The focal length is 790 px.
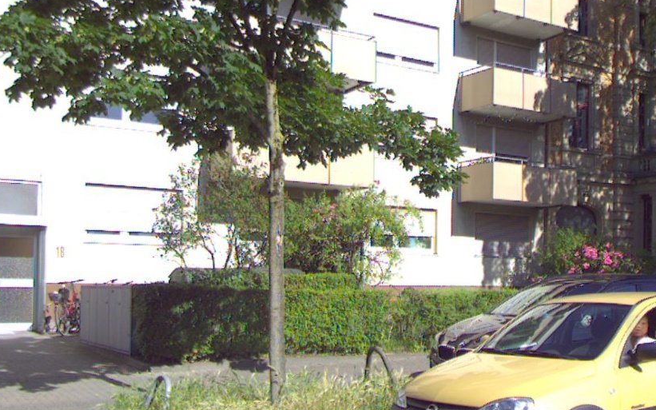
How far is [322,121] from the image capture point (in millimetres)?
8759

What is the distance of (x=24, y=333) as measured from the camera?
15.7m

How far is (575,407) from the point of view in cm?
556

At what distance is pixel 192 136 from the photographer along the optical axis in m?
9.84

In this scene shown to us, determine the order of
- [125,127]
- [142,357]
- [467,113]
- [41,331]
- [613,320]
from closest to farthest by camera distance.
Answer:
[613,320]
[142,357]
[41,331]
[125,127]
[467,113]

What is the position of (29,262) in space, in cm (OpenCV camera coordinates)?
(-684, 127, 1783)

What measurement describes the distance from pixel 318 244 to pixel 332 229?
0.74 metres

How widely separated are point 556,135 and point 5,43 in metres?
23.5

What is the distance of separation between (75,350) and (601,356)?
32.3 ft

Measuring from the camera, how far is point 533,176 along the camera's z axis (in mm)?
24351

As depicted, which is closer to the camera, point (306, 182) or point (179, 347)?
point (179, 347)

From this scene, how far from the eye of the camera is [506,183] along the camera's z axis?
23746 mm

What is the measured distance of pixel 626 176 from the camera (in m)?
28.3

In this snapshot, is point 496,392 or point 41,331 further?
point 41,331

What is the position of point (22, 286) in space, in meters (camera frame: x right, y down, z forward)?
(-6.98, 1.80, 17.82)

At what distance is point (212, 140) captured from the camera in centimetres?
997

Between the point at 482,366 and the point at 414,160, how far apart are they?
3.82 metres

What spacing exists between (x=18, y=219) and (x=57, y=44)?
41.0 ft

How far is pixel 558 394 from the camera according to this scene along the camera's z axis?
5.53 metres

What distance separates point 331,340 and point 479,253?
41.1 ft

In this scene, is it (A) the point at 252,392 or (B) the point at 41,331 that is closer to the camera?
(A) the point at 252,392

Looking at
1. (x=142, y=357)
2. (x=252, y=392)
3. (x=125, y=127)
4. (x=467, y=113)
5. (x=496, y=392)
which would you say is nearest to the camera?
(x=496, y=392)

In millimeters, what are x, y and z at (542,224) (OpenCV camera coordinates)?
(7185, 655, 26392)
